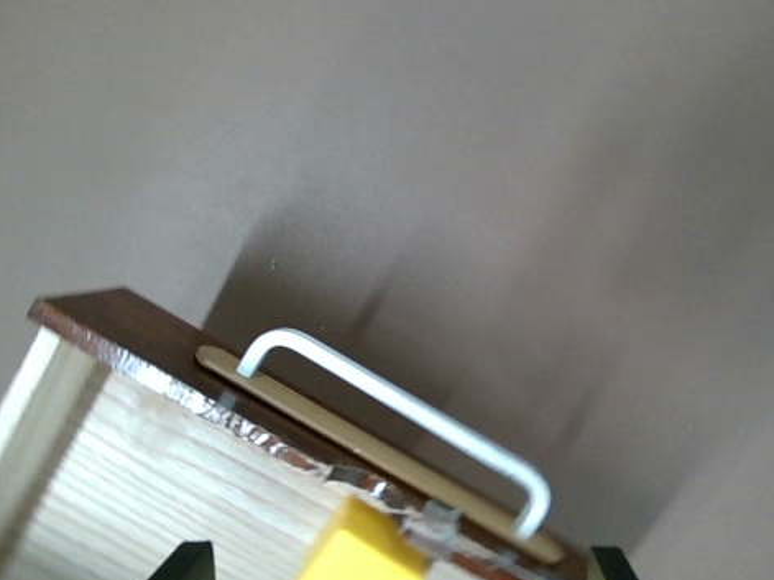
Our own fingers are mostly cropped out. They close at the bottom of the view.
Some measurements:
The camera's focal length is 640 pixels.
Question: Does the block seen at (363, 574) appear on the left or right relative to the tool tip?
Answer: In this image, the block seen at (363, 574) sits on the gripper's left.

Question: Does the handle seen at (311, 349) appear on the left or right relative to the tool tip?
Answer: In this image, the handle seen at (311, 349) sits on the gripper's left.

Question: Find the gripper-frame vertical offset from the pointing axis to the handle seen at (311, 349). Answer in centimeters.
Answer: The up/down move of the end effector in its own frame that lines it up with the handle seen at (311, 349) is 3.5 cm up.

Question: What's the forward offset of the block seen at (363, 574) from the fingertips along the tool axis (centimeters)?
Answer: Along the gripper's pointing direction, the block seen at (363, 574) lies ahead of the fingertips by 13.3 cm.

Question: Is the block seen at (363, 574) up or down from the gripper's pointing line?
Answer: In the gripper's frame, the vertical direction toward the block seen at (363, 574) is down.

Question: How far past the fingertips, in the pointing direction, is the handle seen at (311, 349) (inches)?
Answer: To be level with the handle seen at (311, 349), the gripper must still advance 5.7 in.

